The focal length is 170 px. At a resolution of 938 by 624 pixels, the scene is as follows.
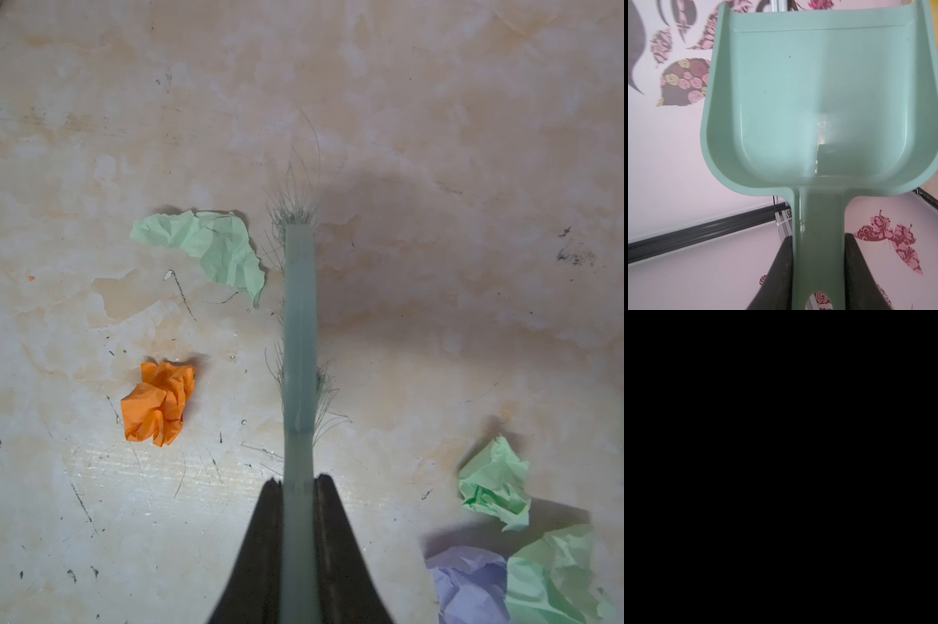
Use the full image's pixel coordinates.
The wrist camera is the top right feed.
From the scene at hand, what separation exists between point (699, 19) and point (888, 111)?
399 millimetres

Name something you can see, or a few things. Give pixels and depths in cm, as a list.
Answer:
- teal dustpan [822,107]: 12.5 cm

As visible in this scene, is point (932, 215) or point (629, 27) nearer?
point (629, 27)

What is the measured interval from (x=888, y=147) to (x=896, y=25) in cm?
8.3

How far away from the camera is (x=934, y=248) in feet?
1.297

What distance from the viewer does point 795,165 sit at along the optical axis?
0.426 ft

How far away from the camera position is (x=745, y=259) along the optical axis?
1.487 ft

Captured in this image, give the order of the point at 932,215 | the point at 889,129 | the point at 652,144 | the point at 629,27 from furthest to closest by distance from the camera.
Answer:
the point at 932,215, the point at 652,144, the point at 629,27, the point at 889,129

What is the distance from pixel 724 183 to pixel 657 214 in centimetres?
49.2

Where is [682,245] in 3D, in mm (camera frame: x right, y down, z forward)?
(-246, 213, 506)

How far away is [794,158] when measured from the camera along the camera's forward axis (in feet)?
0.429

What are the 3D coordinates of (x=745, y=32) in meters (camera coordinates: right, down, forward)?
(-0.027, -0.086, 0.135)

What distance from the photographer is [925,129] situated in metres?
0.094

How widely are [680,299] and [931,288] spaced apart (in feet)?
1.734

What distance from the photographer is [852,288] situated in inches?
2.56

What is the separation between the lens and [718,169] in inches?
4.19

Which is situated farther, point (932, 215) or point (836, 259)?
point (932, 215)

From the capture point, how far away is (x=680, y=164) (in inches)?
18.12
